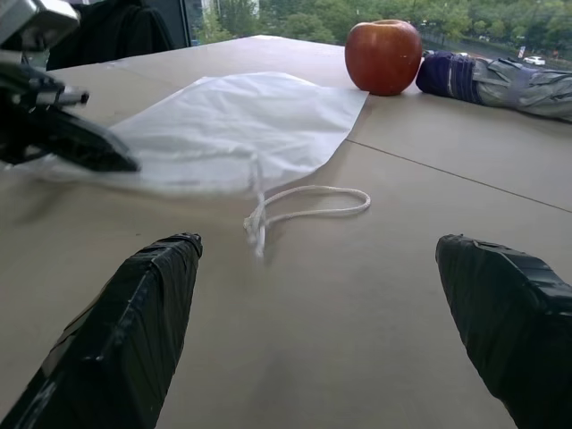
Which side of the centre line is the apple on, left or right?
right
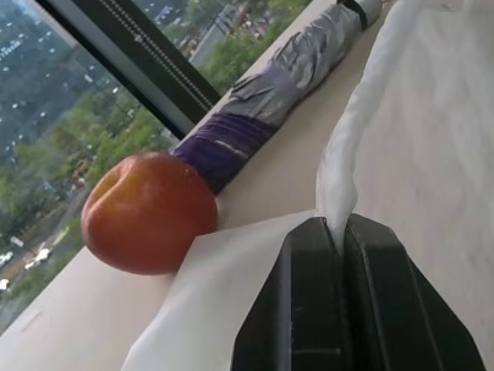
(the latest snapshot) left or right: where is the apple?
left
